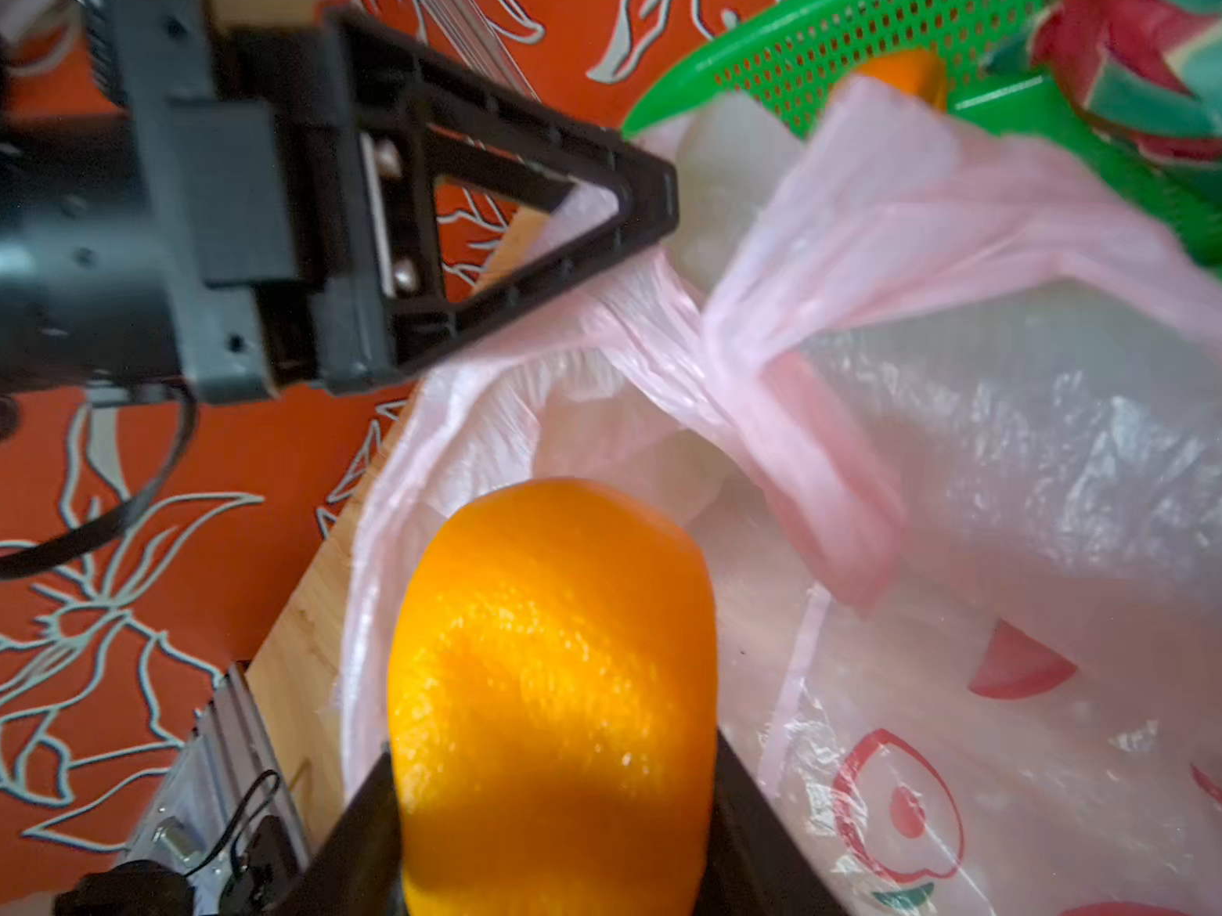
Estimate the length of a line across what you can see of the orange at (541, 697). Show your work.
Actual size ~ 4.7 cm
Opposite edges: (387, 697), (717, 697)
Apparent size = 717 - 387 = 330 px
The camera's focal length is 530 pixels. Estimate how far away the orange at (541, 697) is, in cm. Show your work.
Depth = focal length * actual size / apparent size = 530 * 4.7 / 330 = 7.5 cm
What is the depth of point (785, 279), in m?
0.11
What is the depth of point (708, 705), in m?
0.07
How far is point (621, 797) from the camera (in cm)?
6.9
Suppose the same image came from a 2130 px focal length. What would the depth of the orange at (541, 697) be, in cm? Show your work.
Depth = focal length * actual size / apparent size = 2130 * 4.7 / 330 = 30.3 cm
